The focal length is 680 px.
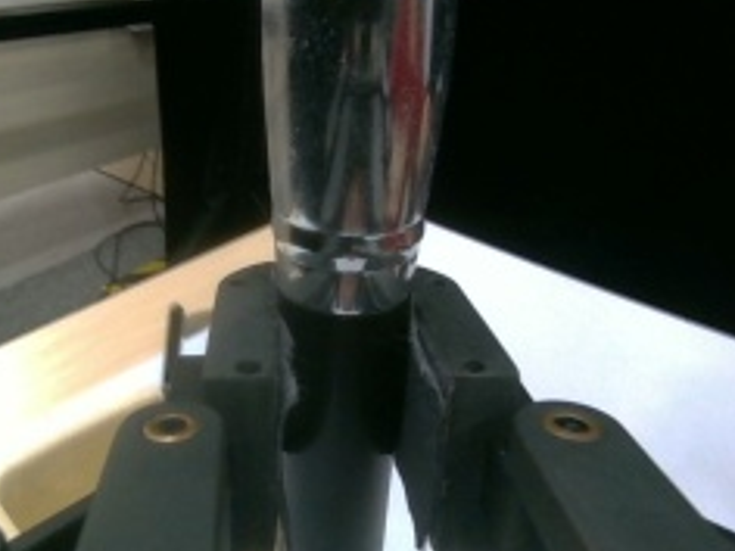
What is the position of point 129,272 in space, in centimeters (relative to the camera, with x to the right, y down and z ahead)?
(-66.3, -0.9, 180.6)

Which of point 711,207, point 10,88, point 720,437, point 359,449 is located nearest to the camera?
point 359,449

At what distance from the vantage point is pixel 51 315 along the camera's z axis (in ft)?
5.14

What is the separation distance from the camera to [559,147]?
105.3cm

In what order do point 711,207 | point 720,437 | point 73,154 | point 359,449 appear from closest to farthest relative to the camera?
point 359,449
point 720,437
point 711,207
point 73,154

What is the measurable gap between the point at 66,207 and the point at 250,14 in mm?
875

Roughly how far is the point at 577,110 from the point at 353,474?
100.8cm

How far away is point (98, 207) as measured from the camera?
1949 mm

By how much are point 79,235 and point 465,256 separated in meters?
1.55

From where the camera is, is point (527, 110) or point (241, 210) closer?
point (527, 110)

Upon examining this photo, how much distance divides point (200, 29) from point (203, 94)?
0.13 meters

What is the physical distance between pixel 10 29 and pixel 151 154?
0.90 meters

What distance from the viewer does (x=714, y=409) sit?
466mm

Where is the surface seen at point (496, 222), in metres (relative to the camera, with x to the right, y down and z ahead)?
(0.208, -0.088, 1.164)

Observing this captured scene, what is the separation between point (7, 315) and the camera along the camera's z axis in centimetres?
153.3

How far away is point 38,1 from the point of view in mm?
1054

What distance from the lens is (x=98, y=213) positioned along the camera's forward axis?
1.95 m

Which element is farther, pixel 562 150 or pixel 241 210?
pixel 241 210

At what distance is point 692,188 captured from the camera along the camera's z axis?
965mm

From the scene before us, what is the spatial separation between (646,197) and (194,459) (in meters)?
1.03

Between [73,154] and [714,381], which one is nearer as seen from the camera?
[714,381]

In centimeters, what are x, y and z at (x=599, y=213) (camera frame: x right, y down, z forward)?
(33.3, -9.1, 104.8)

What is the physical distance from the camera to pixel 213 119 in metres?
1.40
